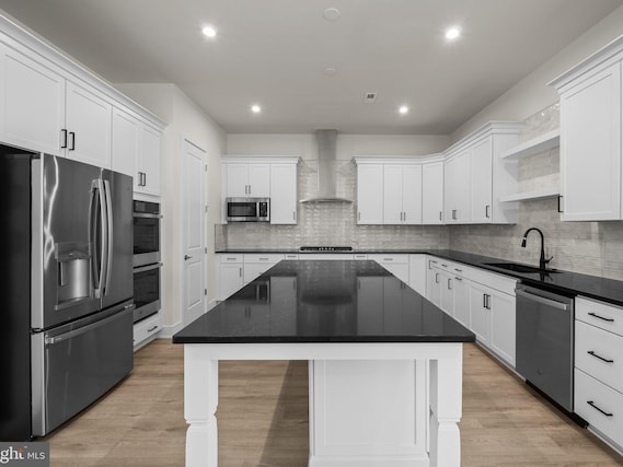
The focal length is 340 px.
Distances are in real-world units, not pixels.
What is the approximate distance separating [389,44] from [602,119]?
1.78 metres

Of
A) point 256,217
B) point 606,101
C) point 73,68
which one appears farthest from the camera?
point 256,217

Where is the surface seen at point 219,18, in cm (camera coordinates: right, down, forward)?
(-72, -170, 274)

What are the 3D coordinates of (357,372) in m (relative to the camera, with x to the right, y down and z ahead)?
(0.21, 0.64, 1.57)

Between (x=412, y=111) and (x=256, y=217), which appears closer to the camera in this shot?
(x=412, y=111)

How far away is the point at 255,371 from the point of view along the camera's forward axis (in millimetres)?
3128

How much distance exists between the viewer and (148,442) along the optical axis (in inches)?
83.9

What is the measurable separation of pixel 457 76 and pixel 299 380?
3.49m

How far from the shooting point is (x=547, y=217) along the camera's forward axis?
3250 millimetres

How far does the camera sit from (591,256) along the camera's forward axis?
2.72 m

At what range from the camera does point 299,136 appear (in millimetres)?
6087

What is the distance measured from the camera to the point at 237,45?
314cm

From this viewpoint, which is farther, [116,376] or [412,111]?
[412,111]

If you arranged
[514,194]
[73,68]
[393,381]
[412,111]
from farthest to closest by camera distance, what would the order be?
[412,111] → [514,194] → [73,68] → [393,381]

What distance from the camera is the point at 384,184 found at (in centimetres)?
567

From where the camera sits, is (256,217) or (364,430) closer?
(364,430)

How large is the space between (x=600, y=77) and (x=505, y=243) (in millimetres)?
2244

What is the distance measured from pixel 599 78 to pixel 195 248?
4387 millimetres

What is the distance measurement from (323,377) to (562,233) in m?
2.77

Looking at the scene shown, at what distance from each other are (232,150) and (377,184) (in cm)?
260

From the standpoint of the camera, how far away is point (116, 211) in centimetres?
279

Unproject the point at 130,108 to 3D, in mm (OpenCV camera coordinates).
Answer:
(-1777, -1230, 3460)

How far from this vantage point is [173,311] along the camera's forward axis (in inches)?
162
